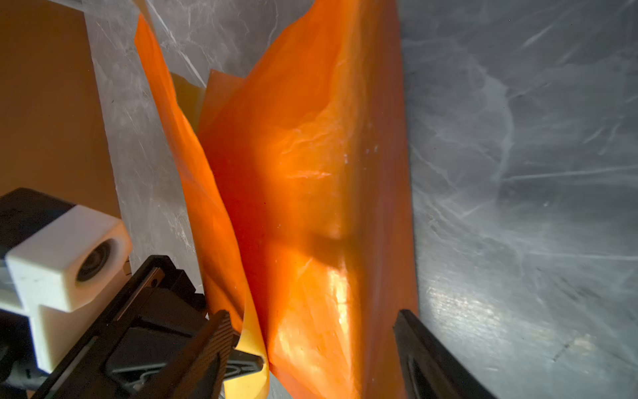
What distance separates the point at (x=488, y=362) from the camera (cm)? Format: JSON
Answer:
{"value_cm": 14}
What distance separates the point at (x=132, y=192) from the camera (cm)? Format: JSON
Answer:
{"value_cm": 49}
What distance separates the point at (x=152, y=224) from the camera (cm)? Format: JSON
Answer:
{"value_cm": 45}
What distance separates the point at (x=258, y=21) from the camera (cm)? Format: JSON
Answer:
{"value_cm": 21}
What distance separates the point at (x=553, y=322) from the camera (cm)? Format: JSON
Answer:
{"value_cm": 12}
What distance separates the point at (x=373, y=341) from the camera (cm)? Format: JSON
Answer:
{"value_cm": 11}
